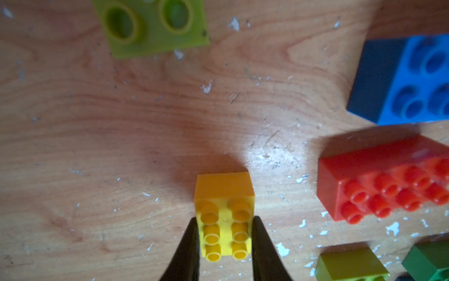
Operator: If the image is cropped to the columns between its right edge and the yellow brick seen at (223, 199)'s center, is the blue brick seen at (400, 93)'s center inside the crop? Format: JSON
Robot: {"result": "yes"}
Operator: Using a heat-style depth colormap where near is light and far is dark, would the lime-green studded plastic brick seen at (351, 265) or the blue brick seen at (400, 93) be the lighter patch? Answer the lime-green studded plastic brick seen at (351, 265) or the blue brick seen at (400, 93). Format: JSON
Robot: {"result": "the blue brick"}
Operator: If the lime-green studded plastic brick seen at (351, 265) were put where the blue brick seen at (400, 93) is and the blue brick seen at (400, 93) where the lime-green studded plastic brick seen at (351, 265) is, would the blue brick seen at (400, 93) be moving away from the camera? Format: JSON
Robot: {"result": "yes"}
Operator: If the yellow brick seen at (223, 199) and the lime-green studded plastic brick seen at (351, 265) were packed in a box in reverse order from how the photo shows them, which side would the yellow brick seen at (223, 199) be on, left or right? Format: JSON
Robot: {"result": "right"}
